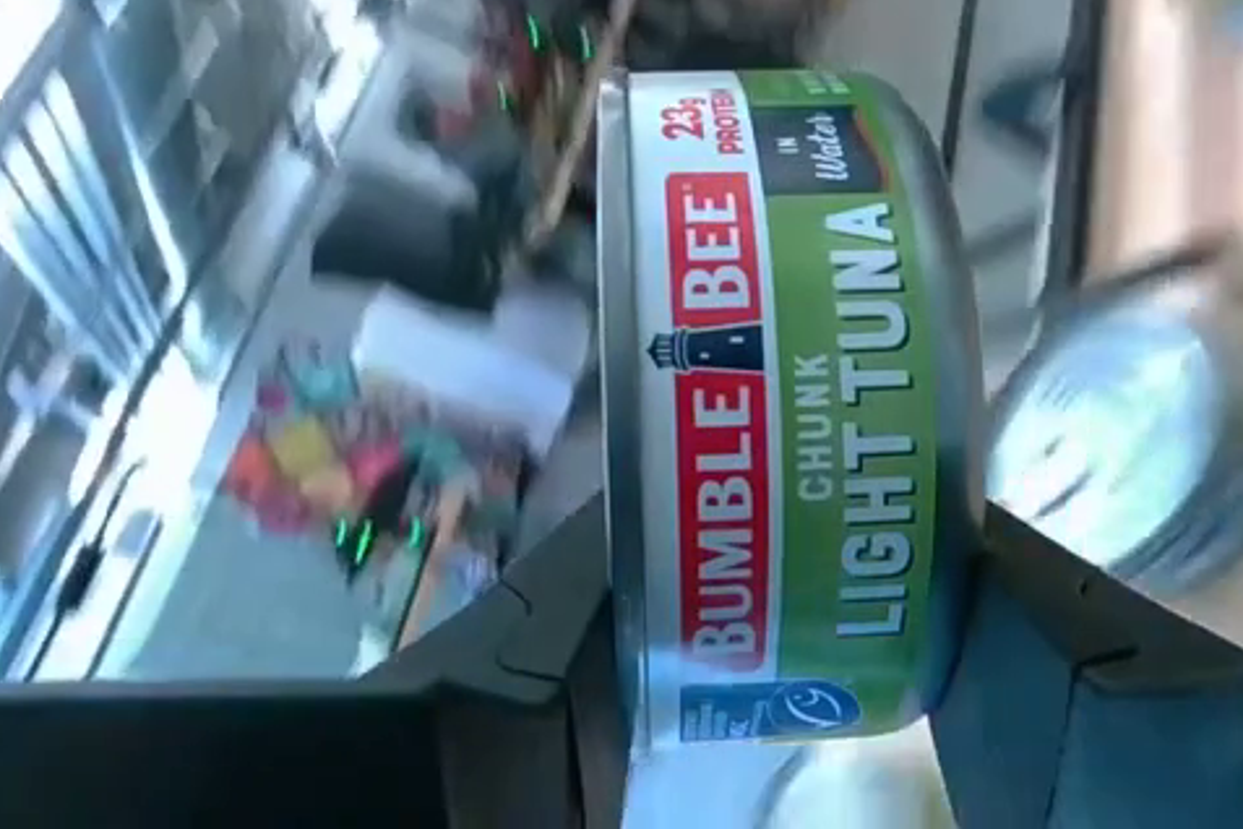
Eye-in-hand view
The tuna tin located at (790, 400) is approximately 1.4 in in width.
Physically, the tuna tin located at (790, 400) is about 2.8 in in length.
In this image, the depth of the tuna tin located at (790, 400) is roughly 3.0 in.
